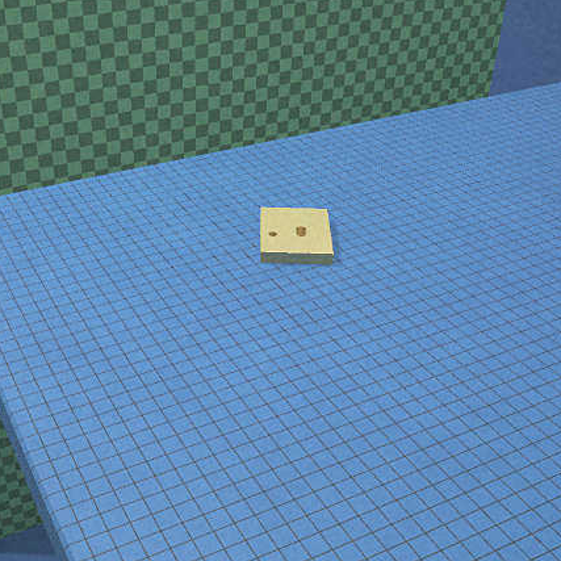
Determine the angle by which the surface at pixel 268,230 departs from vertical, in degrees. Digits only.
88
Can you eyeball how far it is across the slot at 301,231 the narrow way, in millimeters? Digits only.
7
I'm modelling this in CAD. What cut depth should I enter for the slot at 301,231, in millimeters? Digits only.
6
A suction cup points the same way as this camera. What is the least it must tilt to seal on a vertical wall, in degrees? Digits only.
33
